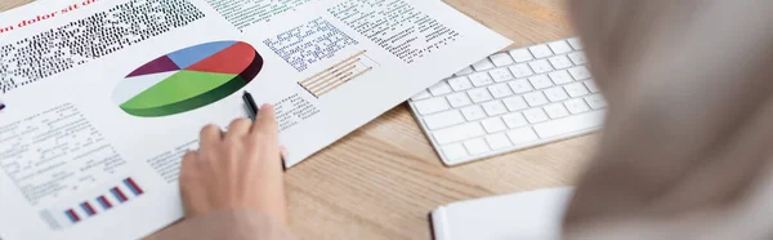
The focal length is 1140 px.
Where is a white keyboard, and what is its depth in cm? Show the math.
Pixel: (512, 103)
Edge pixels: (421, 127), (591, 83)
Apparent span = √((591 − 421)² + (127 − 83)²) = 176 px
Physical span ≈ 15.5 cm
Distance from the camera = focal length × physical span ÷ apparent span = 1140 × 15.5 ÷ 176 = 100.4 cm
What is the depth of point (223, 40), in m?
1.084
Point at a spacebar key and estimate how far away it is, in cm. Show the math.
Pixel: (571, 124)
Edge pixels: (535, 130), (606, 112)
Apparent span = √((606 − 535)² + (130 − 112)²) = 73 px
Physical span ≈ 6.3 cm
Distance from the camera = focal length × physical span ÷ apparent span = 1140 × 6.3 ÷ 73 = 98.4 cm
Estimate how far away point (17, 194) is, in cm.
92.0
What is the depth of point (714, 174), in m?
0.650
